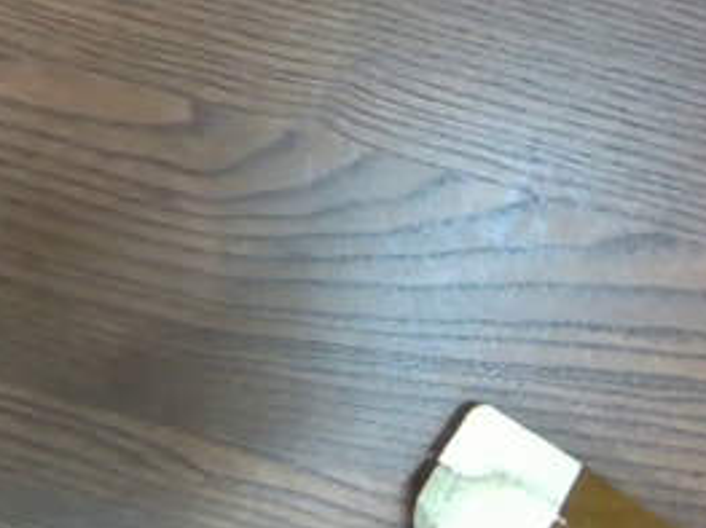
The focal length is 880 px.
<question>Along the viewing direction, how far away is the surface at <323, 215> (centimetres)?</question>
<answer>roughly 33.0 cm</answer>
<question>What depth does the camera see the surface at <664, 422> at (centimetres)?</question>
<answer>roughly 34.9 cm</answer>
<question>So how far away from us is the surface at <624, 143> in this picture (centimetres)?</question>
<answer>roughly 34.4 cm</answer>
